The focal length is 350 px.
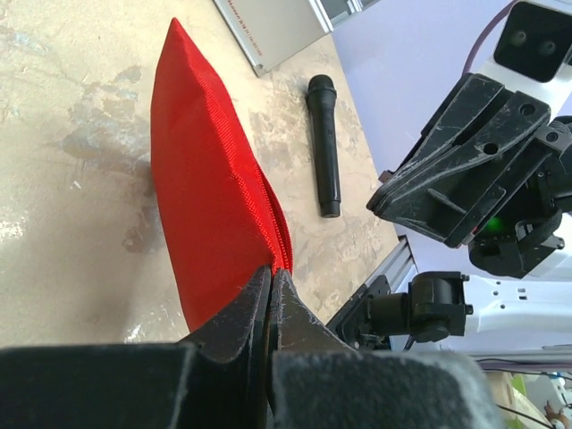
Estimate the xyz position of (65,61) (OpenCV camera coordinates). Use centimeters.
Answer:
(-17.4, -12.0, 26.6)

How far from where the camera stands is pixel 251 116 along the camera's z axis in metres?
0.442

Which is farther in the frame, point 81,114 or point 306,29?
point 306,29

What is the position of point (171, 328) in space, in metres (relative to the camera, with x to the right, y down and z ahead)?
(-0.099, 0.091, 0.285)

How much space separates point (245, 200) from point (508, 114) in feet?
0.548

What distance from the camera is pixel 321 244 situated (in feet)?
1.663

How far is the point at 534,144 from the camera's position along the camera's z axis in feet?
0.711

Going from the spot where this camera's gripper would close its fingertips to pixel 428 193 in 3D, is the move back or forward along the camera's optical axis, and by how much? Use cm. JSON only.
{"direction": "forward", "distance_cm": 5.4}

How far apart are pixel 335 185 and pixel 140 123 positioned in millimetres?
295

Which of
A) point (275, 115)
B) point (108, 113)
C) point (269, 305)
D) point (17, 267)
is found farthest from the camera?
point (275, 115)

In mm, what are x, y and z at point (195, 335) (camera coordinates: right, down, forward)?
(-22, 27, 80)

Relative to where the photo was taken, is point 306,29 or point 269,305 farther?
point 306,29

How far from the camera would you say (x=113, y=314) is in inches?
9.86

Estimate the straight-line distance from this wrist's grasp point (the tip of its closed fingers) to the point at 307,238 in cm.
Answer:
33.5

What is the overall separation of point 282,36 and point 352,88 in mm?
378

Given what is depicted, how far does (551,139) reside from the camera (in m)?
0.212

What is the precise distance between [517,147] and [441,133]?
0.047 metres

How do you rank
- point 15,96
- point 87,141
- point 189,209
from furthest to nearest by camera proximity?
point 87,141
point 15,96
point 189,209

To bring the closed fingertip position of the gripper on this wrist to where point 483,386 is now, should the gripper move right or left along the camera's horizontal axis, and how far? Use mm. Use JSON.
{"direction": "right", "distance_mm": 26}

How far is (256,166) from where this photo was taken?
172 millimetres

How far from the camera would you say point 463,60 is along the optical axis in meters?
0.656

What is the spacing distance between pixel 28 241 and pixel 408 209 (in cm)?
23.6

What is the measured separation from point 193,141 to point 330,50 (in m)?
0.631

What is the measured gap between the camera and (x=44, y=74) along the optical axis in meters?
0.251

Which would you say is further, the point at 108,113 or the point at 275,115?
the point at 275,115

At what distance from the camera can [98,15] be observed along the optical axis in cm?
29.9

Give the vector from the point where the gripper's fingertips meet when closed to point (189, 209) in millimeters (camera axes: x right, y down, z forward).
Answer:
(-45, -28, 33)
